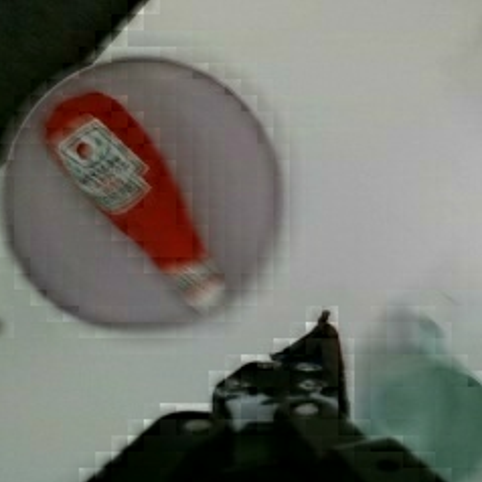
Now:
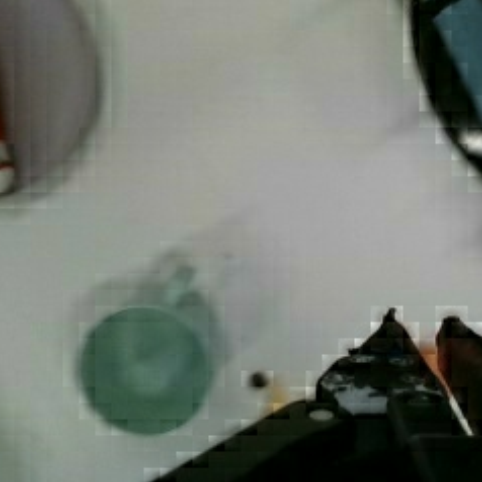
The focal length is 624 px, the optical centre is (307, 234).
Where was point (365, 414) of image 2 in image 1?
on the gripper
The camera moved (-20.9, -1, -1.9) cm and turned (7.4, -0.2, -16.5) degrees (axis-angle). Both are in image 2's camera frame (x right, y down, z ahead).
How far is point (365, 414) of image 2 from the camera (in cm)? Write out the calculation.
Same point in image 1: it moves with the camera, so can't triangulate
Depth ≈ 10.8 cm
